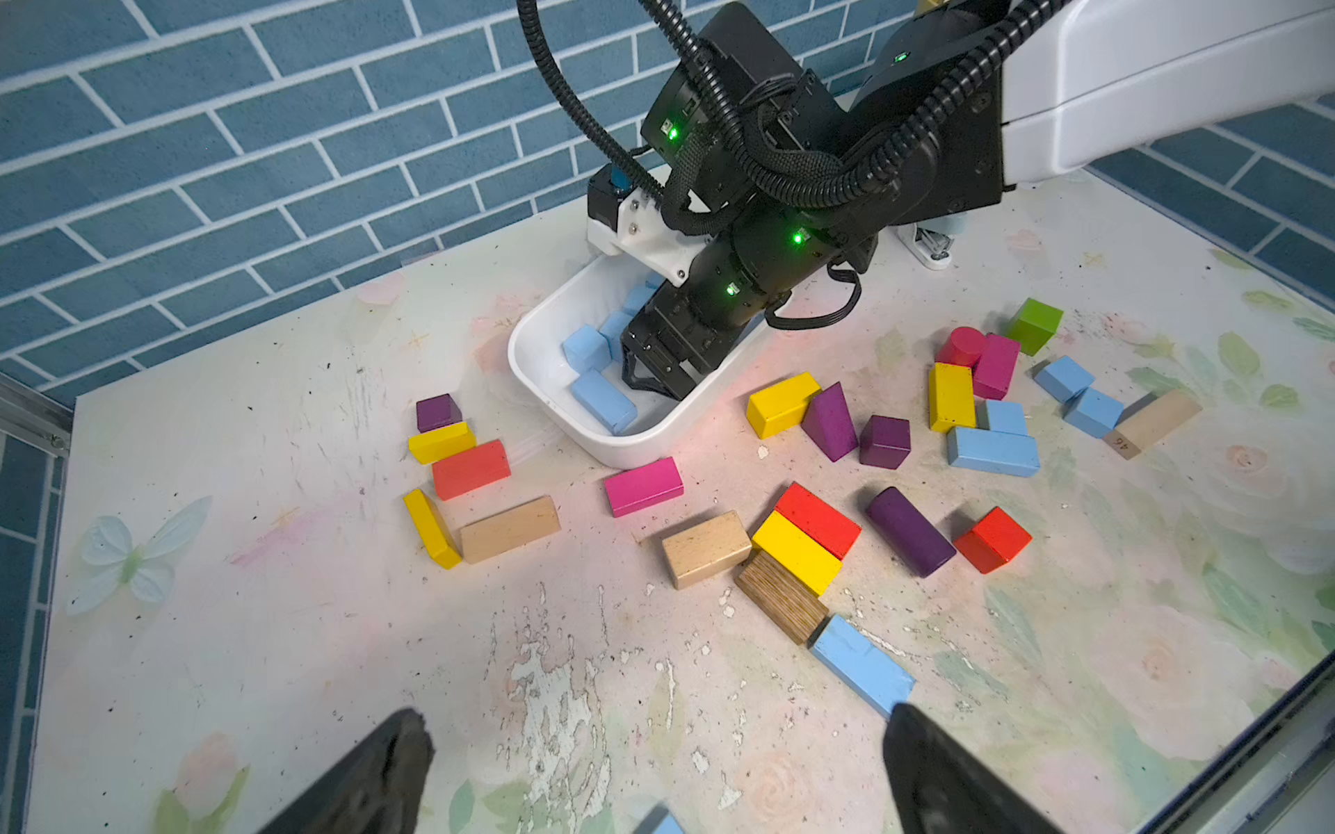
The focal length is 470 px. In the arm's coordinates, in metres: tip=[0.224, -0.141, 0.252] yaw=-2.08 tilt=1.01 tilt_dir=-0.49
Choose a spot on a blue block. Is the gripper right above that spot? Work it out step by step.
Blue block: pixel (980, 450)
Going straight down, the gripper lands at: (665, 737)
Error right in the image ~ 0.254 m
Error up in the image ~ 0.184 m
Image right, in the arm's axes = (cos(yaw), sin(yaw)) = (cos(-2.08), sin(-2.08)) = (-0.487, -0.873)
Image up, in the arm's axes = (-sin(yaw), cos(yaw)) = (0.873, -0.487)
Move = error right * image right + error up * image up = 0.254 * (-0.487, -0.873) + 0.184 * (0.873, -0.487) = (0.037, -0.311) m
New position = tip + move = (0.224, -0.141) + (0.037, -0.311) = (0.261, -0.452) m
Length of the move = sqrt(0.037**2 + (-0.311)**2) = 0.313 m
Lined up (within 0.02 m)? 0.313 >= 0.02, so no
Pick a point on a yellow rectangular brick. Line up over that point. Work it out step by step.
Yellow rectangular brick: pixel (776, 406)
Going straight down, the gripper lands at: (665, 737)
Error right in the image ~ 0.094 m
Error up in the image ~ 0.219 m
Image right, in the arm's axes = (cos(yaw), sin(yaw)) = (cos(-2.08), sin(-2.08)) = (-0.487, -0.873)
Image up, in the arm's axes = (-sin(yaw), cos(yaw)) = (0.873, -0.487)
Move = error right * image right + error up * image up = 0.094 * (-0.487, -0.873) + 0.219 * (0.873, -0.487) = (0.145, -0.189) m
New position = tip + move = (0.224, -0.141) + (0.145, -0.189) = (0.369, -0.330) m
Length of the move = sqrt(0.145**2 + (-0.189)**2) = 0.238 m
Already lined up (within 0.02 m)? 0.238 >= 0.02, so no
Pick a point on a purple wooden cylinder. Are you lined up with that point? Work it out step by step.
Purple wooden cylinder: pixel (906, 528)
Going straight down, the gripper lands at: (665, 737)
Error right in the image ~ 0.174 m
Error up in the image ~ 0.119 m
Image right, in the arm's axes = (cos(yaw), sin(yaw)) = (cos(-2.08), sin(-2.08)) = (-0.487, -0.873)
Image up, in the arm's axes = (-sin(yaw), cos(yaw)) = (0.873, -0.487)
Move = error right * image right + error up * image up = 0.174 * (-0.487, -0.873) + 0.119 * (0.873, -0.487) = (0.019, -0.210) m
New position = tip + move = (0.224, -0.141) + (0.019, -0.210) = (0.243, -0.351) m
Length of the move = sqrt(0.019**2 + (-0.210)**2) = 0.211 m
Lined up (within 0.02 m)? 0.211 >= 0.02, so no
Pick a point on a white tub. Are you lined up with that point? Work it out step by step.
White tub: pixel (600, 285)
Going straight down, the gripper lands at: (665, 737)
Error right in the image ~ -0.056 m
Error up in the image ~ 0.335 m
Image right, in the arm's axes = (cos(yaw), sin(yaw)) = (cos(-2.08), sin(-2.08)) = (-0.487, -0.873)
Image up, in the arm's axes = (-sin(yaw), cos(yaw)) = (0.873, -0.487)
Move = error right * image right + error up * image up = -0.056 * (-0.487, -0.873) + 0.335 * (0.873, -0.487) = (0.320, -0.114) m
New position = tip + move = (0.224, -0.141) + (0.320, -0.114) = (0.544, -0.255) m
Length of the move = sqrt(0.320**2 + (-0.114)**2) = 0.340 m
Lined up (within 0.02 m)? 0.340 >= 0.02, so no
